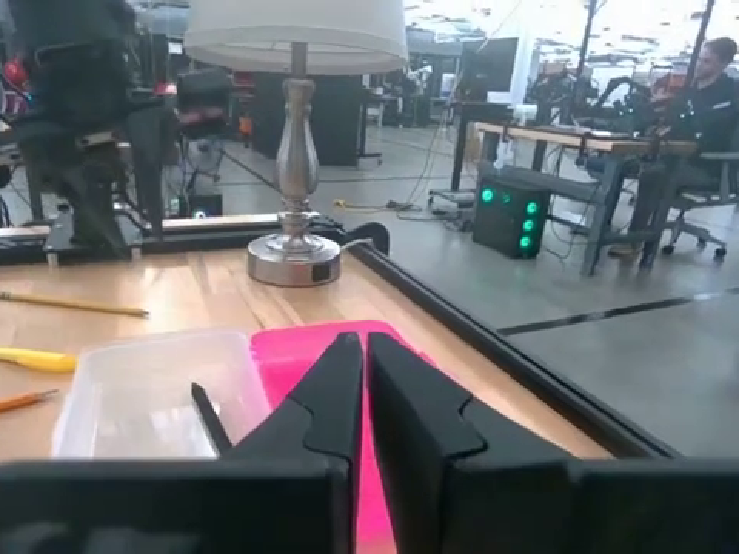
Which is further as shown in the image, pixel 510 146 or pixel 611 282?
pixel 510 146

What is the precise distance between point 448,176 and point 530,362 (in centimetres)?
461.7

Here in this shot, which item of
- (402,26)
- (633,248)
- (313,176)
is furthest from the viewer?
(633,248)

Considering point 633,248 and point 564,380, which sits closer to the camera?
point 564,380

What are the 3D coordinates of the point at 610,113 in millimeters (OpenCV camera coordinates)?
(1570, -1078, 3405)

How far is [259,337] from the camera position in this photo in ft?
1.427

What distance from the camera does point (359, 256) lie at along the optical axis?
0.742 m

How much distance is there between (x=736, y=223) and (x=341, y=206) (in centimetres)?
363.0

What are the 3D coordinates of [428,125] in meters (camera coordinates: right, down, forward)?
(0.602, -1.583, 5.266)

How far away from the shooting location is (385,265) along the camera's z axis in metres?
0.688

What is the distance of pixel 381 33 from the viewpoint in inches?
20.51

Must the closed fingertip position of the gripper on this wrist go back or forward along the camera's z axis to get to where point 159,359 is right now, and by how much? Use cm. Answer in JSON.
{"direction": "forward", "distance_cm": 29.5}

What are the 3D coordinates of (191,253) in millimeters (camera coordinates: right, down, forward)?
(-262, -35, 712)

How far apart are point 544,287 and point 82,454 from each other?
297.4cm

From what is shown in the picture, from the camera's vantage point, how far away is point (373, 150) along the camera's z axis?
5.413 metres

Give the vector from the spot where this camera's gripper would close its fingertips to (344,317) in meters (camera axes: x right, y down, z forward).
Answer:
(-0.030, 0.027, 0.449)

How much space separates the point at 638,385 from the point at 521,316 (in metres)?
0.660

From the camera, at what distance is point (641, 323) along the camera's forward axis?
2652mm

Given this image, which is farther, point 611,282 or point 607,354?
point 611,282

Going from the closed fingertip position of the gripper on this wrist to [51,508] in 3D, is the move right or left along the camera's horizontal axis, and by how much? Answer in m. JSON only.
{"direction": "left", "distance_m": 0.022}

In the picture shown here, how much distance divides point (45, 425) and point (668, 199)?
3.659 m

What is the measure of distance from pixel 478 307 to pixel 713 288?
1.623 metres

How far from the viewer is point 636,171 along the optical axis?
317.0 cm

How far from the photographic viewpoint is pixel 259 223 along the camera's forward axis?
0.806m

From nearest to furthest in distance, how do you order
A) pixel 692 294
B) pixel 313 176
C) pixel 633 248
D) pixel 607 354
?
pixel 313 176
pixel 607 354
pixel 692 294
pixel 633 248

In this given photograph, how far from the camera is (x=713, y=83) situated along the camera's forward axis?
3.280 m

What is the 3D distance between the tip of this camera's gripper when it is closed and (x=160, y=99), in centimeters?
28.8
